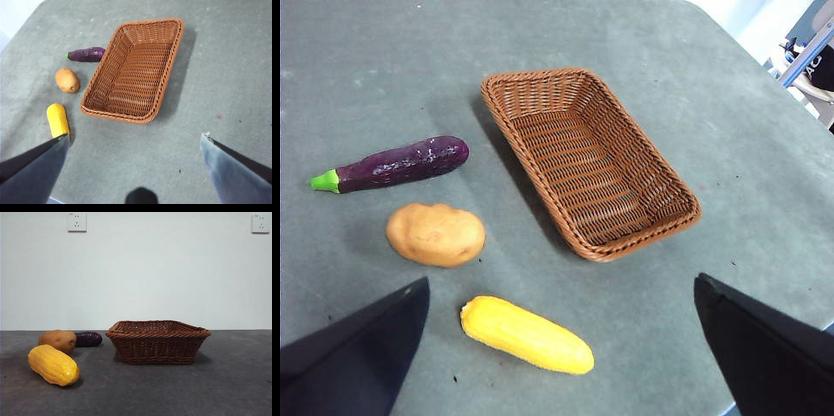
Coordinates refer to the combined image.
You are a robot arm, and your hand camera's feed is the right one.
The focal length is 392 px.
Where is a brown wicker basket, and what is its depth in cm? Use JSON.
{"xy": [585, 158], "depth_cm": 57.2}
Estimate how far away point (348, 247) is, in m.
0.40
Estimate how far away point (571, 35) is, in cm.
77.8
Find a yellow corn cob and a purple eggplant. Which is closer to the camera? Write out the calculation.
Yellow corn cob: pixel (527, 333), depth: about 36.5 cm
Purple eggplant: pixel (395, 164), depth: about 43.5 cm
Compare the depths: 36.5 < 43.5
Answer: yellow corn cob
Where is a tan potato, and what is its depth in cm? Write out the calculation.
Pixel: (437, 235)
Opposite edges: (387, 222), (484, 246)
Size in the image = sqrt((484 - 387)^2 + (246 - 222)^2) = 100 px
Real size: about 9.4 cm
Depth = focal length * real size / size in the image = 392 * 9.4 / 100 = 36.8 cm
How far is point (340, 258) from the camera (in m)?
0.39
